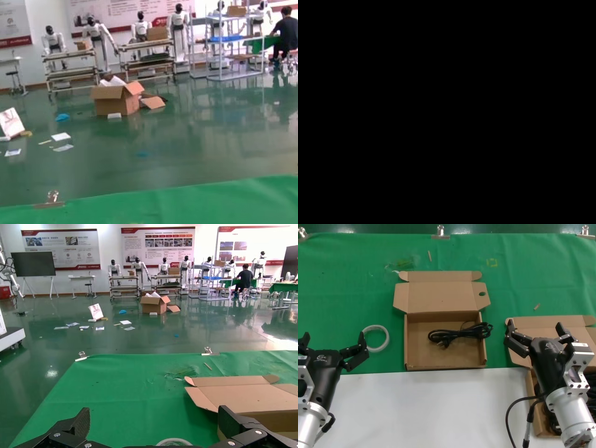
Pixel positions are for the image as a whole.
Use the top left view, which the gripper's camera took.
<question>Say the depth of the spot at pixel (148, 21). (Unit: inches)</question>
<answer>The camera is 263.4 in from the spot at pixel (148, 21).</answer>
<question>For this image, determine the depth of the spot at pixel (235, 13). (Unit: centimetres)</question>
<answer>The camera is 645.1 cm from the spot at pixel (235, 13).</answer>
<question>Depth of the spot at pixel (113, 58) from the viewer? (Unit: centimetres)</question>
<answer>It's roughly 699.6 cm from the lens.</answer>
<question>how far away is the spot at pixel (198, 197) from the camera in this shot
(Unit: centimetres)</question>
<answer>Its depth is about 70.4 cm.</answer>
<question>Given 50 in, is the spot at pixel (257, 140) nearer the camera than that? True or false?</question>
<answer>False</answer>
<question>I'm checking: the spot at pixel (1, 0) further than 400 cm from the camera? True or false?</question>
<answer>True</answer>
